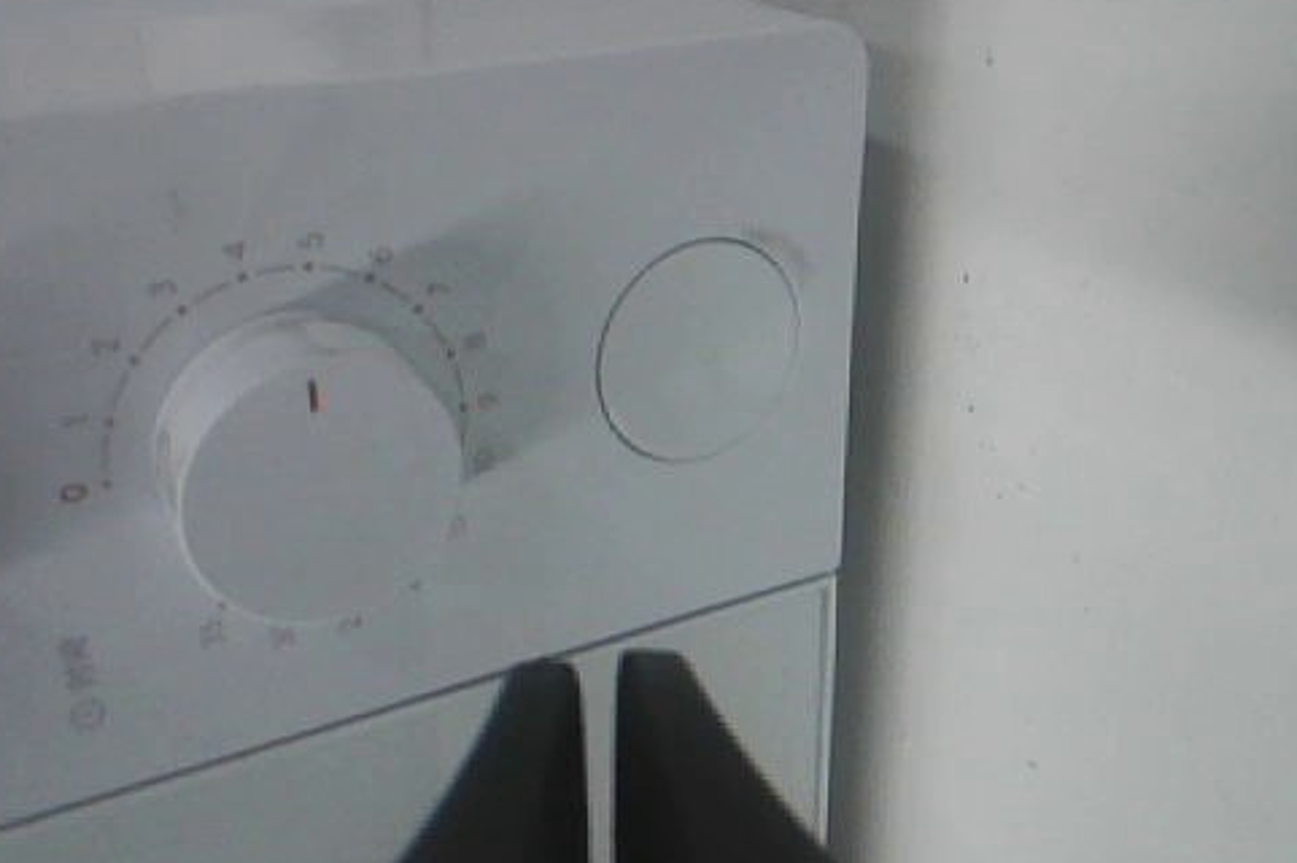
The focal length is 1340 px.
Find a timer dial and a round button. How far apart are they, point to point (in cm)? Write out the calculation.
Timer dial: at (311, 470), depth ≈ 16.5 cm
Round button: at (702, 343), depth ≈ 20.4 cm
Offset in the image plane ≈ 5.5 cm
Depth offset = 20.4 - 16.5 = 3.9 cm
Total distance = sqrt(offset in the image plane^2 + depth offset^2) = sqrt(5.5^2 + 3.9^2) = 6.7 cm
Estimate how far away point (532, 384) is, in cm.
19.4
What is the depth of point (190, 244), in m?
0.17
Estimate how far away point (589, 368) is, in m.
0.20
